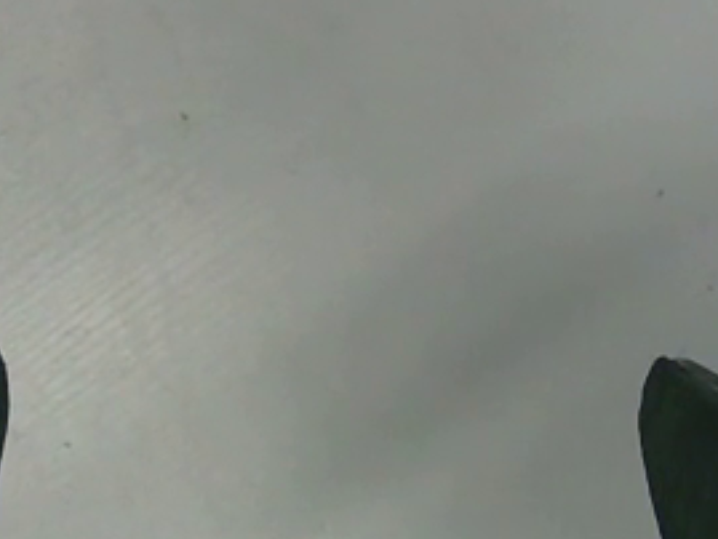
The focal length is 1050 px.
### Checking: how far is the spot at (182, 326) from my camera right now? I need it in centimetres. No need to be exact. Digits only.
34

### What depth does the camera see the spot at (607, 60) at? I need it in centimetres. No need to be exact. Digits only.
34

### Give me the depth of the spot at (508, 297). I need it in centimetres. No need to be exact. Digits only.
34

### Please tell me the depth of the spot at (428, 332) as seen from the camera. I need it in centimetres. No need to be exact. Digits only.
34

### How far does the camera sit from the spot at (185, 380)? I need it in centimetres. No need to be exact. Digits only.
34

### What is the distance between the camera and the spot at (324, 153)? I need it in centimetres. No need to be exact. Digits only.
34

